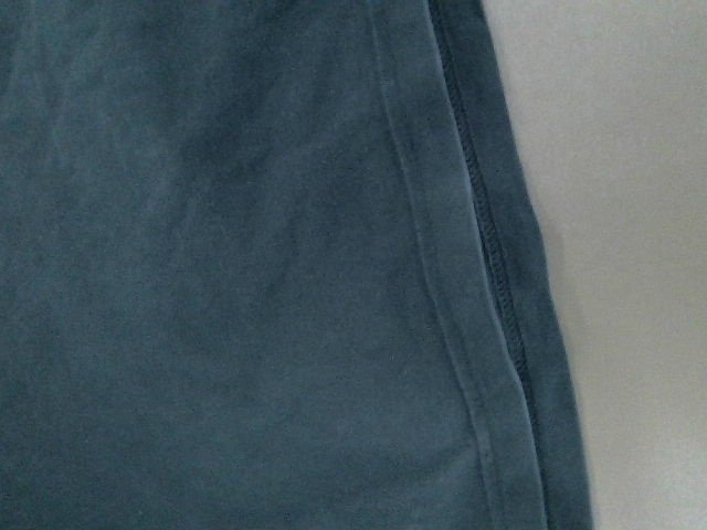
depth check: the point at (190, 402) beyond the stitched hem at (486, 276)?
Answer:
yes
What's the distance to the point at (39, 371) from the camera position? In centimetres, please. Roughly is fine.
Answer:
It's roughly 25 cm from the lens.
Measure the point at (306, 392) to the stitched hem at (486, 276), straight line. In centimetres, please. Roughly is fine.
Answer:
About 8 cm apart.
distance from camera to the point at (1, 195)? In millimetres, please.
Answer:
About 241 mm.
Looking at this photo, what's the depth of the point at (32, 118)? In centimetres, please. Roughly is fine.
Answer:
Estimated at 23 cm.
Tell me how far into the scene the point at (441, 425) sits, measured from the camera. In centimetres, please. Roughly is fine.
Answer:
Close to 19 cm.
